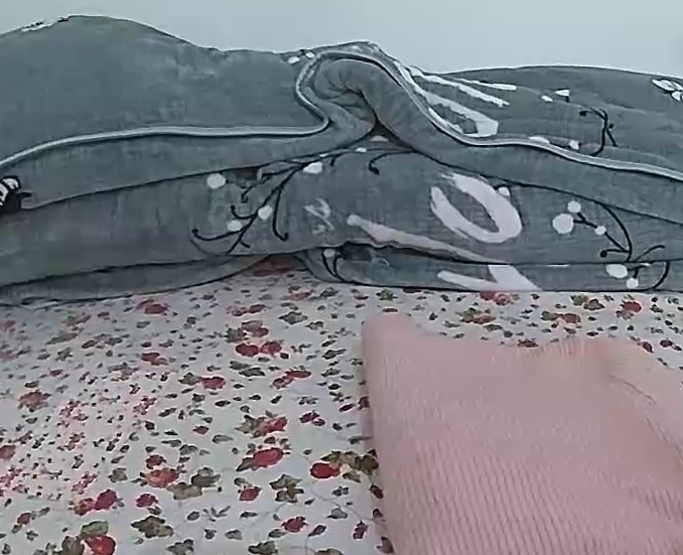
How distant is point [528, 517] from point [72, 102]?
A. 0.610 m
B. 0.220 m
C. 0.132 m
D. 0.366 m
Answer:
A.
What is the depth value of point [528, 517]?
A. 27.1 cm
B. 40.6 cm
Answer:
A.
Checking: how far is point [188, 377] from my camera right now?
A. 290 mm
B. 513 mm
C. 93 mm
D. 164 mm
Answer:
B.
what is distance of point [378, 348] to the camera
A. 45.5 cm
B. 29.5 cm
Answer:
A.
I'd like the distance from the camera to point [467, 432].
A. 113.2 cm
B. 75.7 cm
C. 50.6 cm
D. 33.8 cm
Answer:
D.
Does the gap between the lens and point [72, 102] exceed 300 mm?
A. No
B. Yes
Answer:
B.
